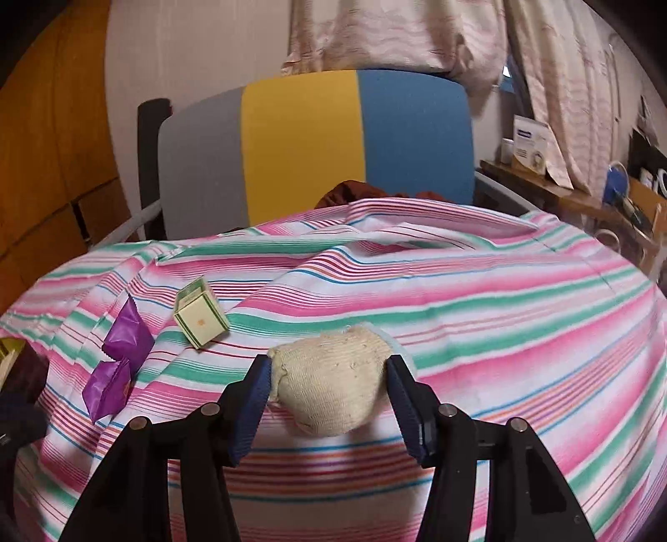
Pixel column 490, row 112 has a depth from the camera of 0.756 m.
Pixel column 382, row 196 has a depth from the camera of 0.491 m.
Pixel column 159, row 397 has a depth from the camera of 0.138 m.
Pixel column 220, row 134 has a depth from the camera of 0.672 m.
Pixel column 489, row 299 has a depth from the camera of 0.207 m.
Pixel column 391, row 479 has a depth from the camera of 0.105 m.
